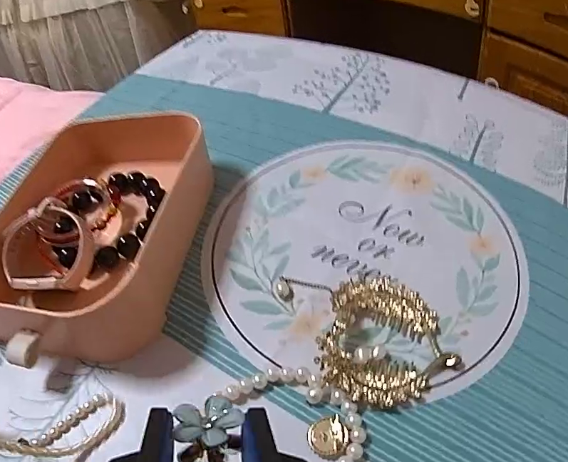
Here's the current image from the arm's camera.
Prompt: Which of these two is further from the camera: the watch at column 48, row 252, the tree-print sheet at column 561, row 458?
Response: the watch

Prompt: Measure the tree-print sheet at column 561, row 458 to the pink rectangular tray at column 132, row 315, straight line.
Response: around 23.4 cm

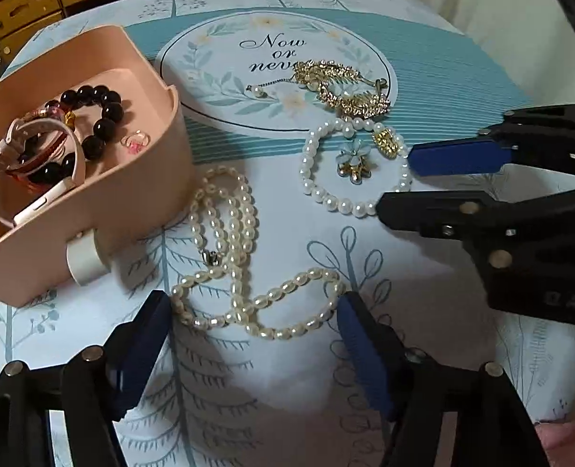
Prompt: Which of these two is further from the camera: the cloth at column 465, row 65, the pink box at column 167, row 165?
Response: the cloth

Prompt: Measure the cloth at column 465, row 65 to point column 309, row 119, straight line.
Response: around 25.1 cm

